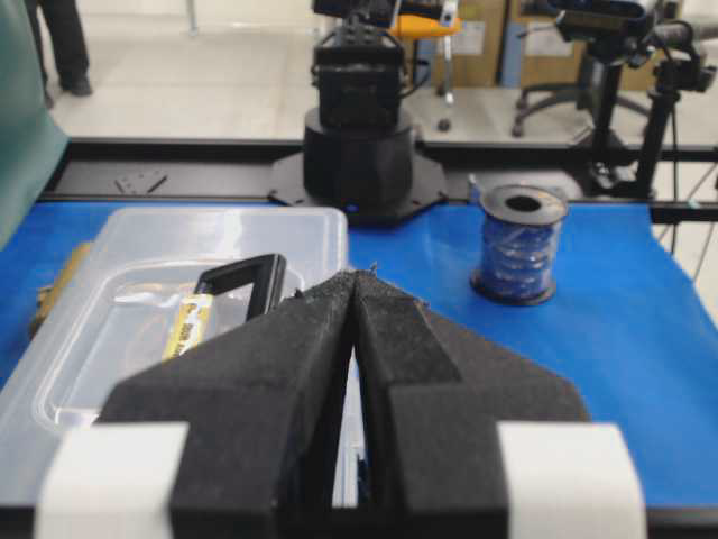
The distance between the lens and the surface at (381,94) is 65.4 cm.
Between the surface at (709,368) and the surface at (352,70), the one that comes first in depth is the surface at (709,368).
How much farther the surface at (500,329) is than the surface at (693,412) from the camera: 47.5 cm.
